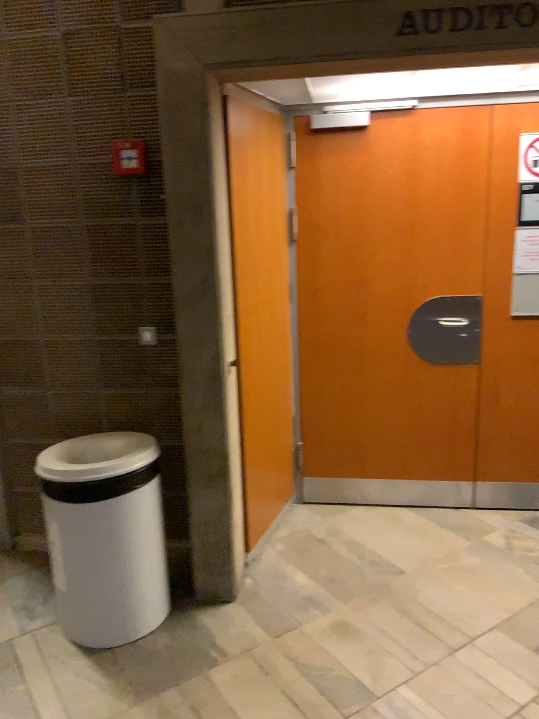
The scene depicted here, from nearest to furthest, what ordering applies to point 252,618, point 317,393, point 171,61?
1. point 171,61
2. point 252,618
3. point 317,393

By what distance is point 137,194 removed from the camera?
2.55 metres

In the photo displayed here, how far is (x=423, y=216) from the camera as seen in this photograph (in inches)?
116

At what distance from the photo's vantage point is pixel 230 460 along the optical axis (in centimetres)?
256

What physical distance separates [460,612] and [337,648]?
1.82ft

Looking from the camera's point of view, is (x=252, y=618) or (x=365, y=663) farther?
(x=252, y=618)

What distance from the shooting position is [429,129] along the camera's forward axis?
113 inches

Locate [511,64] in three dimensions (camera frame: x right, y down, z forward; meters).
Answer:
(0.88, -1.04, 2.18)

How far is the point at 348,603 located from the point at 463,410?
1215 mm

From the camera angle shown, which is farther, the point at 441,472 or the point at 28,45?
the point at 441,472

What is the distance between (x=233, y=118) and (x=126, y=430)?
1.45 meters

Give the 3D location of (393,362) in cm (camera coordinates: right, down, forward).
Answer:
(65, 6, 315)

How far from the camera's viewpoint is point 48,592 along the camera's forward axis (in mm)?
2646

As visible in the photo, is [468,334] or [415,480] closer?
[468,334]

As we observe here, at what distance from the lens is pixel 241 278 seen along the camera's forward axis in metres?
2.64

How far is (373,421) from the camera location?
3234 millimetres

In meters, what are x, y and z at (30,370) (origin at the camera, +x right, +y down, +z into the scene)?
(-1.11, 0.09, 2.80)

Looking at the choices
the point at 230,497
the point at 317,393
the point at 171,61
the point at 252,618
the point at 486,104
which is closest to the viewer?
the point at 171,61

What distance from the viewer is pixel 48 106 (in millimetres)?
2514

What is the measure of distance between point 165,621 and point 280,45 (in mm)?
2191

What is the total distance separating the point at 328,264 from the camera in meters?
3.07

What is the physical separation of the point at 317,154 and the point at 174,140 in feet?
2.86

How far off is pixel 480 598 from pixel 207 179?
2007mm
